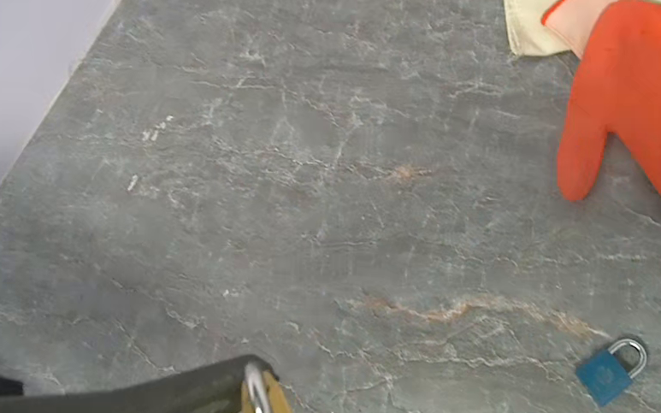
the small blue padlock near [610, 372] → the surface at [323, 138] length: 28.2 cm.
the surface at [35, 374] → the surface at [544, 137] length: 47.8 cm.
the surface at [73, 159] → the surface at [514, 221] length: 45.1 cm.
